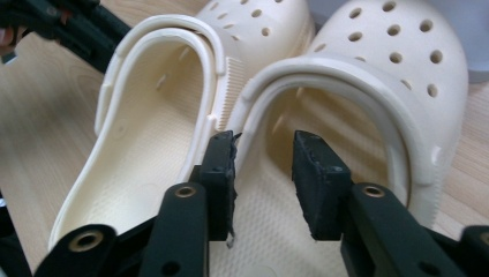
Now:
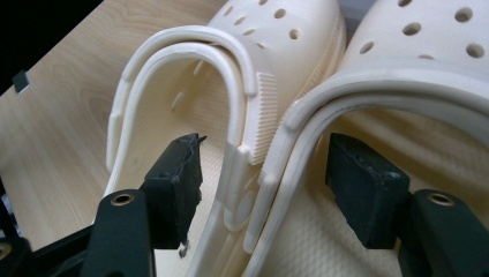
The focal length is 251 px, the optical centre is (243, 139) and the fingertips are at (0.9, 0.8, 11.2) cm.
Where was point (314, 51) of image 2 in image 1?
[281, 48]
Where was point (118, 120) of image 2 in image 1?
[109, 90]
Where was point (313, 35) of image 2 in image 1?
[281, 34]
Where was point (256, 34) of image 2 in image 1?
[234, 28]
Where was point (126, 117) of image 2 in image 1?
[116, 87]
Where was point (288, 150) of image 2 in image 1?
[243, 117]
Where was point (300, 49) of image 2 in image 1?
[269, 44]
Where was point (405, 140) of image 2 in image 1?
[349, 128]
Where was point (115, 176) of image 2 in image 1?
[102, 139]
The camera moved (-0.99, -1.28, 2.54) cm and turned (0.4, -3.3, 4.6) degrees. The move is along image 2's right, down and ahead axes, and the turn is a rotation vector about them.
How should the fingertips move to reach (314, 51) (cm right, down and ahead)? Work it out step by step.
In image 1: (281, 48)
Lens distortion: small
Corrected for the turn = (281, 48) rotated by (-0.4, 3.3, -4.6) degrees = (288, 46)
Parallax in x = 288 - 314 = -26 px
Pixels from centre = 288 - 243 = 45 px
Depth = (focal length * move right - pixels from centre * move ahead) / parallax = (251 * (-0.99) - 45 * 2.54) / (-26) = (-248.49 - 114.3) / (-26) = -362.79 / (-26) = 14.0 cm
Right of the camera = (x - centre x) * depth / focal length = (314 - 243) * 14.0 / 251 = 4.0 cm
Down from the camera = (y - centre y) * depth / focal length = (51 - 139) * 14.0 / 251 = -4.9 cm
Offset = (right, down, depth) - fingertips = (4.0, -4.9, 14.0) - (0.9, 0.8, 11.2) = (3.1, -5.7, 2.8) cm
Between the fingers? no
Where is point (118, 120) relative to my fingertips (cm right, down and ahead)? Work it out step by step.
In image 1: (109, 90)
Lens distortion: small
Corrected for the turn = (109, 90) rotated by (-0.4, 3.3, -4.6) degrees = (124, 103)
Parallax in y = 103 - 120 = -17 px
Pixels from centre = 103 - 139 = -36 px
Depth = (focal length * move down - pixels from centre * move ahead) / parallax = (251 * (-1.28) - (-36) * 2.54) / (-17) = (-321.28 - (-91.44)) / (-17) = -229.84 / (-17) = 13.5 cm
Right of the camera = (x - centre x) * depth / focal length = (118 - 243) * 13.5 / 251 = -6.7 cm
Down from the camera = (y - centre y) * depth / focal length = (120 - 139) * 13.5 / 251 = -1.0 cm
Offset = (right, down, depth) - fingertips = (-6.7, -1.0, 13.5) - (0.9, 0.8, 11.2) = (-7.6, -1.8, 2.3) cm
Between the fingers? no
